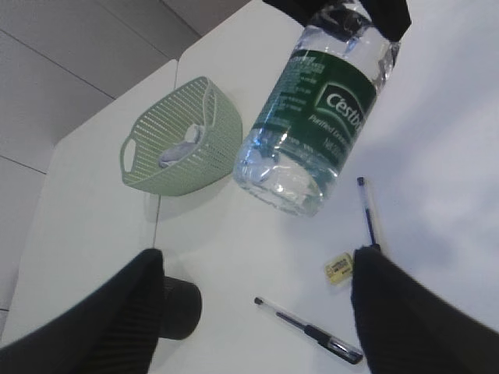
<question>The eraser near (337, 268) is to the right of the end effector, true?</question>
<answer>Yes.</answer>
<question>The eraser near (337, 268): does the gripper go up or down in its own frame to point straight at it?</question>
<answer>down</answer>
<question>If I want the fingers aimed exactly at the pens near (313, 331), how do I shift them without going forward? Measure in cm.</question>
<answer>right 6.3 / down 23.2</answer>
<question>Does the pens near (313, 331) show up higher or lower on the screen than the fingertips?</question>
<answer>Lower.</answer>
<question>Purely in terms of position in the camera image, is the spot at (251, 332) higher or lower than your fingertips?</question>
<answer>Lower.</answer>
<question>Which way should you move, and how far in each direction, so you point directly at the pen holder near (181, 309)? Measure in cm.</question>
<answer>left 9.7 / down 28.6</answer>
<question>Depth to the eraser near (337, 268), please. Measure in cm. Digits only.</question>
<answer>41.8</answer>
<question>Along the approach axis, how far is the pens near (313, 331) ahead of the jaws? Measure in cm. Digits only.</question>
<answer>22.3</answer>
